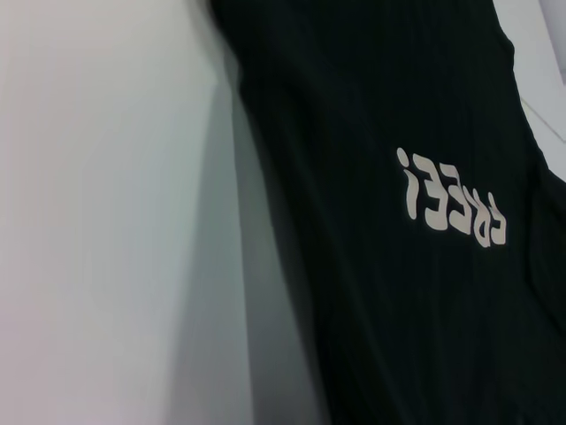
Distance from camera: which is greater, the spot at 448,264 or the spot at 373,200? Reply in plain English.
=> The spot at 448,264 is farther.
